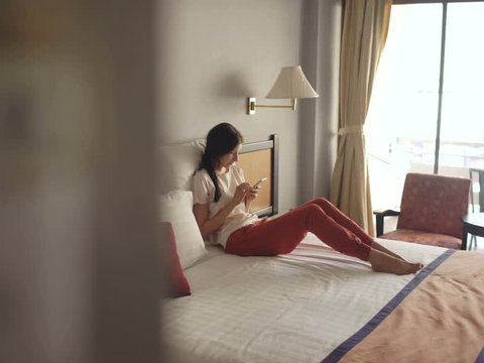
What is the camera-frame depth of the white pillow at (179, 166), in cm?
322.7
